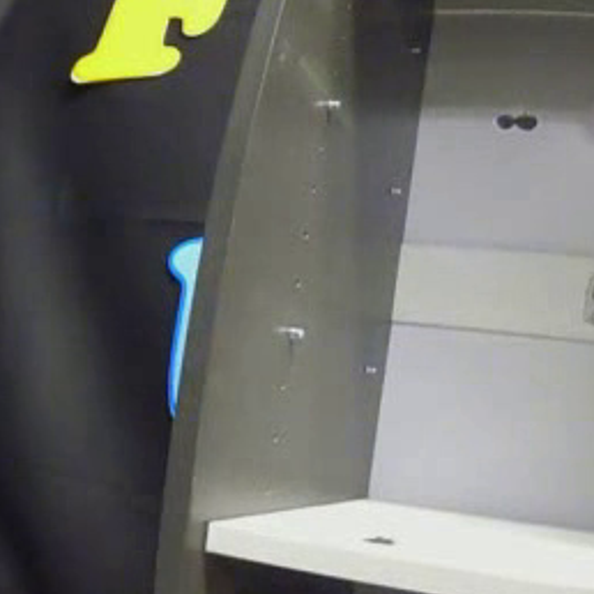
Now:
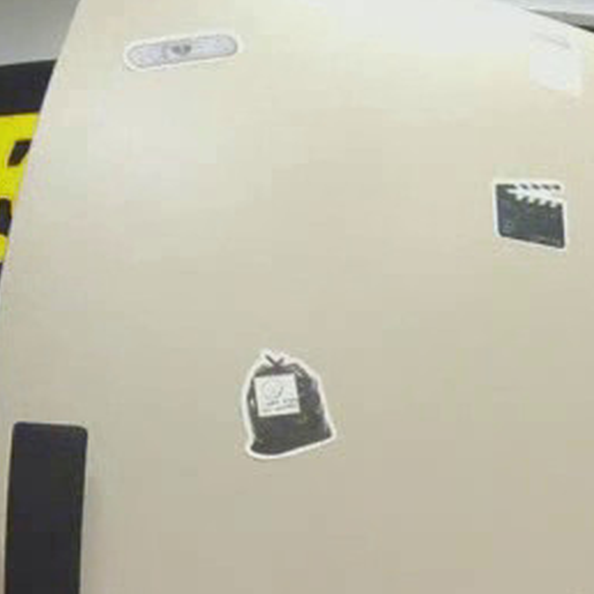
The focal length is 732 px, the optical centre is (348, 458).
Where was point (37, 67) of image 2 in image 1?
out of view
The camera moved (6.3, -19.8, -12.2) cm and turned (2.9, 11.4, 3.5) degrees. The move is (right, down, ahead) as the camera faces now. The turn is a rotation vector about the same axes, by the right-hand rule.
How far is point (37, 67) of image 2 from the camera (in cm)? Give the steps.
Match in image 1: out of view, so can't triangulate
Estimated depth ~ 89.9 cm
